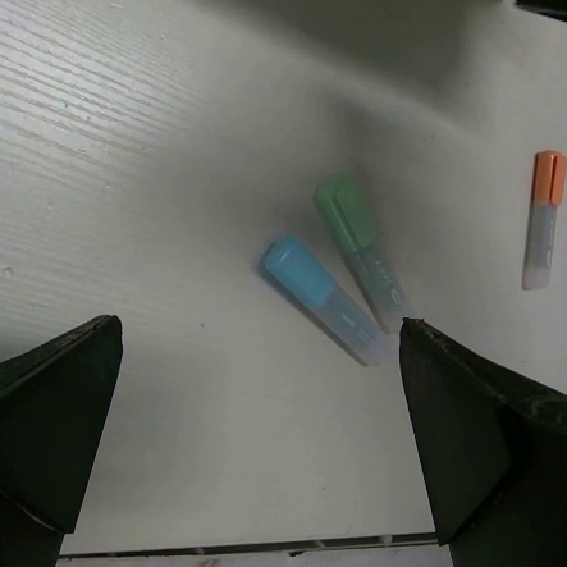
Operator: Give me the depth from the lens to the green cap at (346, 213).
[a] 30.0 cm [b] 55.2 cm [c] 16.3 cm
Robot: a
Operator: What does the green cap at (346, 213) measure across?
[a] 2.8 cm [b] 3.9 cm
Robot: a
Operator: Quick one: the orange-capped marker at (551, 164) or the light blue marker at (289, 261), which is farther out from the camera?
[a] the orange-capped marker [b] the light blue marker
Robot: a
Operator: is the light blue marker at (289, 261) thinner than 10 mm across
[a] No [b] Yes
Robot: a
